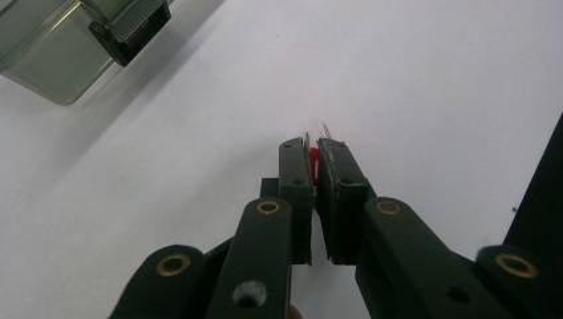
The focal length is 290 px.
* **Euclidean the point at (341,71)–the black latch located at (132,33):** 0.080 meters
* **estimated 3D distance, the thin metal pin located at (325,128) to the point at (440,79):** 0.058 meters
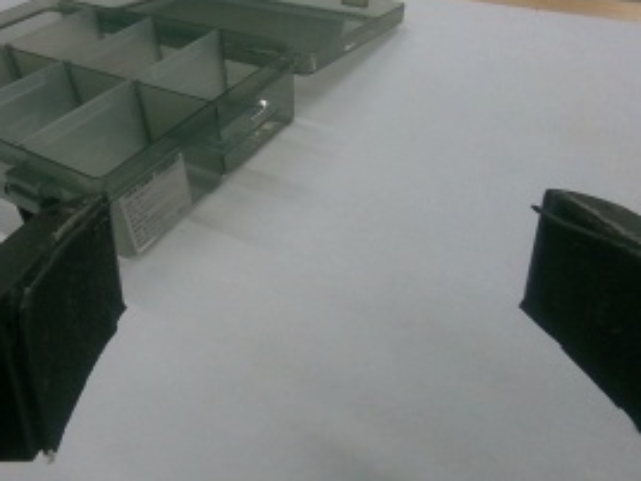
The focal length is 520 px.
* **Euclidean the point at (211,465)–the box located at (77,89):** 0.197 meters
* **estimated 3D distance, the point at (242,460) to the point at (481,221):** 0.134 meters
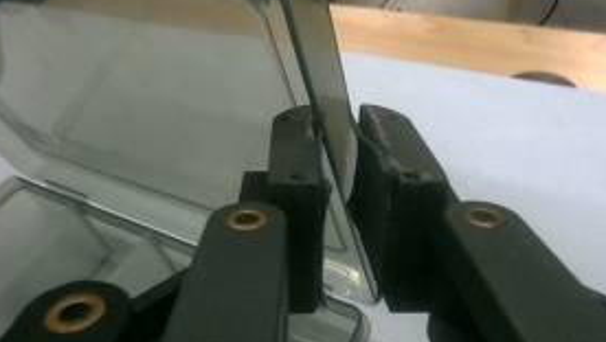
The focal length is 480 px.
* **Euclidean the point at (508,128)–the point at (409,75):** 0.078 meters
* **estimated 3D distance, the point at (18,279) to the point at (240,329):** 0.194 meters
